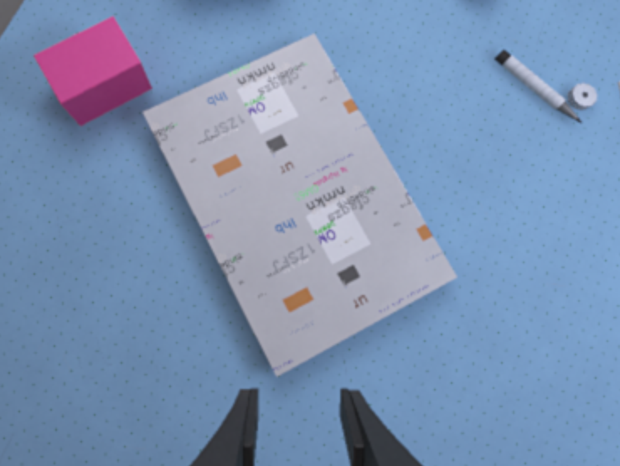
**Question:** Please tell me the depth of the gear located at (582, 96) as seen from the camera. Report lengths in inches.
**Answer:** 18in

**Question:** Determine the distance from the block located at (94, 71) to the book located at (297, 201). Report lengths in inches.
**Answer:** 8in

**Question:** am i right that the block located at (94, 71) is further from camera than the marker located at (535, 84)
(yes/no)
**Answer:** no

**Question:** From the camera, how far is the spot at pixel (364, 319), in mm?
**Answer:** 379mm

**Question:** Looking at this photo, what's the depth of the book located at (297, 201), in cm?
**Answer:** 39cm

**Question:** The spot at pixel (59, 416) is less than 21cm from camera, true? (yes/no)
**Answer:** no

